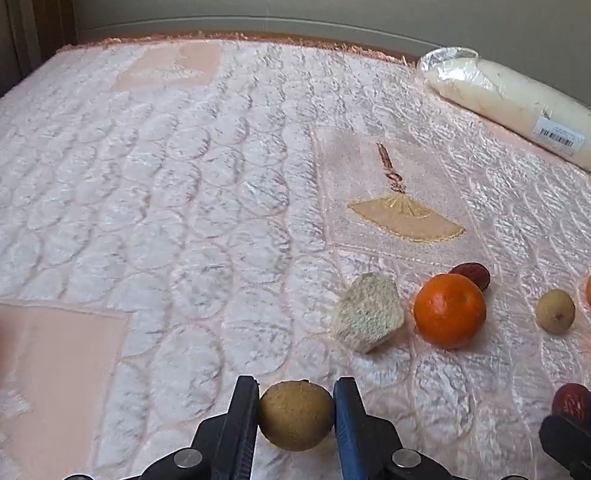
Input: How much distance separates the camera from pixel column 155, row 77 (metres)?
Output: It's roughly 0.338 m from the lens.
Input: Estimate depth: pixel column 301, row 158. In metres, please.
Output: It's roughly 0.252 m from the lens.
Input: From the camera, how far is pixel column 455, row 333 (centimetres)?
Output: Approximately 14.8 cm.
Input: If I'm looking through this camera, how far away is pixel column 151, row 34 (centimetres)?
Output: 45.8 cm from the camera.
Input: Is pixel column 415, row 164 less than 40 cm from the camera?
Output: yes
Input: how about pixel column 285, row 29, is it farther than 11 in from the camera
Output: yes
